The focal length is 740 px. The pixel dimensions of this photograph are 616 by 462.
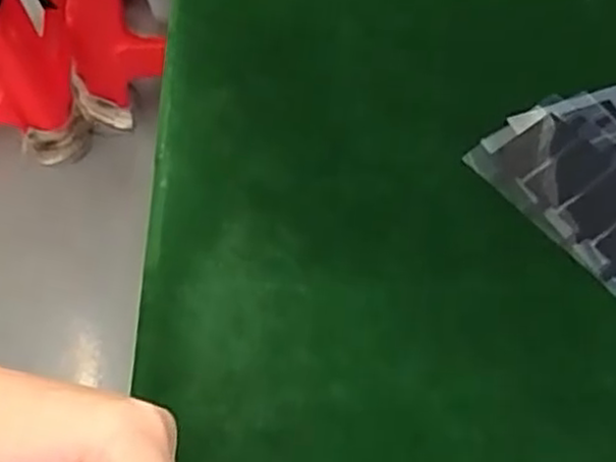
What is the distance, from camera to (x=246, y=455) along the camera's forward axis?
0.261 m

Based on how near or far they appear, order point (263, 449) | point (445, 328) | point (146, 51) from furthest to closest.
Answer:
1. point (146, 51)
2. point (445, 328)
3. point (263, 449)

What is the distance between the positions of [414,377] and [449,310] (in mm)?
33

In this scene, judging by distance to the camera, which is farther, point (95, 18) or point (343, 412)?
point (95, 18)

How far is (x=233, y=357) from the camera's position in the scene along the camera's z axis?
28.2 cm

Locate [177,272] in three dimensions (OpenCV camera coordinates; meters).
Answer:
(-0.052, 0.017, 0.303)

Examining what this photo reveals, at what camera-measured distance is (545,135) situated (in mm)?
342

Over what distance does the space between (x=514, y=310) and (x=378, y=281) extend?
57 millimetres

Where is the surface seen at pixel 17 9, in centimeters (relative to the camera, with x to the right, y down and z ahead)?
(-43.5, -33.3, 115.5)

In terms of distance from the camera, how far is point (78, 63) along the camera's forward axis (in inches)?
48.95

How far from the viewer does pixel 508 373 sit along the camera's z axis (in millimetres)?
282

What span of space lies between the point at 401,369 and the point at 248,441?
6.3cm

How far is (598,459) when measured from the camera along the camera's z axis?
265 mm

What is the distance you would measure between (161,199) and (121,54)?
92.7 cm

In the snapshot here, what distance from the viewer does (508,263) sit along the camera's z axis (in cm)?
30.9

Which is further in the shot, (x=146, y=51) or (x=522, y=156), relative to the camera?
(x=146, y=51)

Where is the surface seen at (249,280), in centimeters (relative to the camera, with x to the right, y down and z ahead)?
(-2.3, 2.0, 30.2)

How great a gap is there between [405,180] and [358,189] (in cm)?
2.2

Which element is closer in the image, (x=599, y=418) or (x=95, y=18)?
(x=599, y=418)

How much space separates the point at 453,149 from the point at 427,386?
0.383ft

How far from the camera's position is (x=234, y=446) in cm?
26.3

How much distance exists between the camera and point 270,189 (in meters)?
0.326

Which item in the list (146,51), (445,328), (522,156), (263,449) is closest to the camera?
(263,449)
